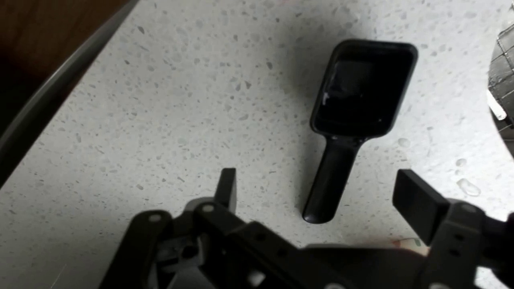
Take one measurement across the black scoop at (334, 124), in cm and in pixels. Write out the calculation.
Physical span: about 3.8 cm
Endpoints: (311, 117), (374, 138)
Span in the image = sqrt((374 - 311)^2 + (138 - 117)^2) = 66 px
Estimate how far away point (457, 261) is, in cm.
8.0
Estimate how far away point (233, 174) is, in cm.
14.7
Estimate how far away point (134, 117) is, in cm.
18.6
